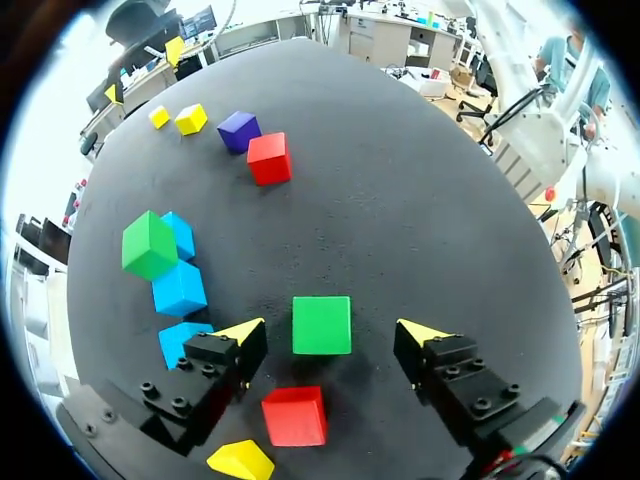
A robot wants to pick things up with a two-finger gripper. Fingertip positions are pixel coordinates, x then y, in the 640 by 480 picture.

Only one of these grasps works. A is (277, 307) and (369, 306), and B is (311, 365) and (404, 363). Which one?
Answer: A

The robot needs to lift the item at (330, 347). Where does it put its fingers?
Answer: [[281, 325], [365, 325]]

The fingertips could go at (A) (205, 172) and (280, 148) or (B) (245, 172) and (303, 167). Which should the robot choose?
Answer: B

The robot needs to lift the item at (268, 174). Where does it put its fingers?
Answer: [[243, 171], [302, 159]]

